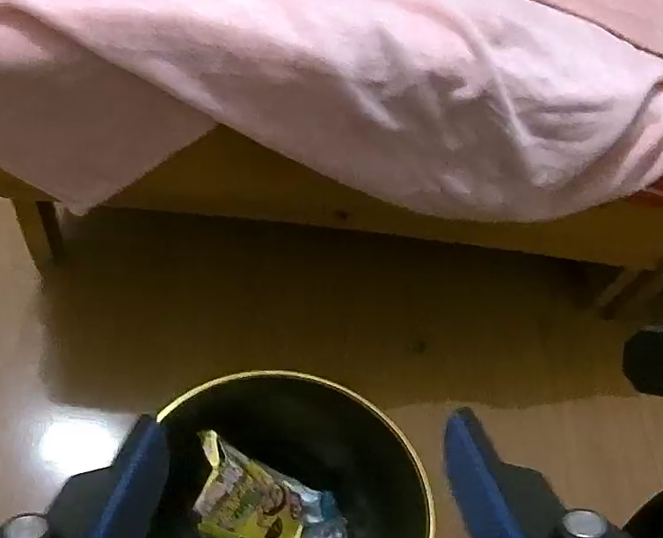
The black bin @ <390, 490> appears at a camera distance of 45.3 centimetres.
The camera is separated from the point at <557, 440> by 72.0 centimetres.
In the real scene, the black bin @ <390, 490> and the point at <229, 52> are separated by 38.8 centimetres, point to point.
The point at <604, 128> is at a depth of 47.2 centimetres.
From the camera's viewpoint, the farther of the point at <229, 52> and the bed @ <386, 6> is the bed @ <386, 6>.
Measured point to point, the bed @ <386, 6> and the point at <604, 128> are 24.0 centimetres apart.
Of the point at <505, 346> and the point at <312, 15>, the shallower in depth is the point at <312, 15>.
Of the point at <496, 290> and the point at <355, 355>, the more remote from the camera is the point at <496, 290>.
